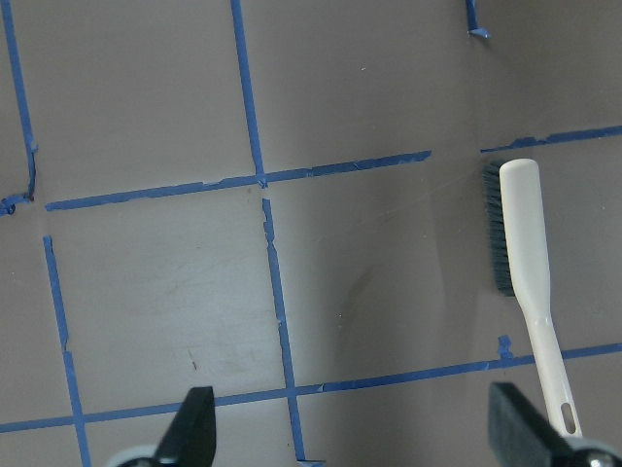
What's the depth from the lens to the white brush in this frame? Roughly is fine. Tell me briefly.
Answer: Looks like 17 inches.
